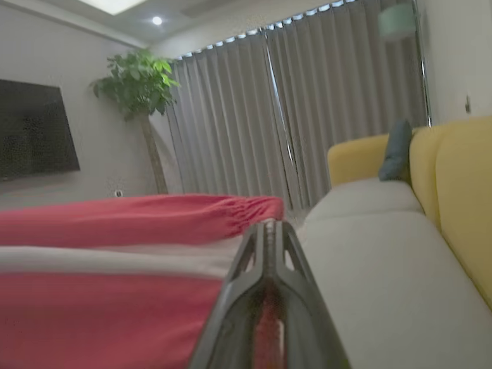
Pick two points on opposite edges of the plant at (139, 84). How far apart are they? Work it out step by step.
Actual size ~ 76.1 cm
Endpoints: (108, 60), (167, 105)
Size in the image = sqrt((167 - 108)**2 + (105 - 60)**2) = 74 px
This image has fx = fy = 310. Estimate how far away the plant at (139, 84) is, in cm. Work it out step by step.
Distance = focal length * actual size / size in the image = 310 * 76.1 / 74 = 318.8 cm
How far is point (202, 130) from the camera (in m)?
3.942
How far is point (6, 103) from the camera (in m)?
2.183
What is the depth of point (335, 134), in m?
3.428
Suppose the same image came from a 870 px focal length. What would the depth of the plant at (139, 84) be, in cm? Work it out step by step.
Distance = focal length * actual size / size in the image = 870 * 76.1 / 74 = 894.7 cm
